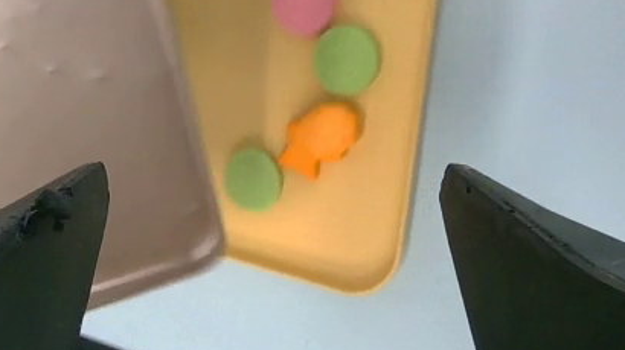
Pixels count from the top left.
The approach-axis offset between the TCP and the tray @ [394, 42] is 18.1 centimeters.
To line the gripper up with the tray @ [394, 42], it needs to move 7.3 centimeters right.
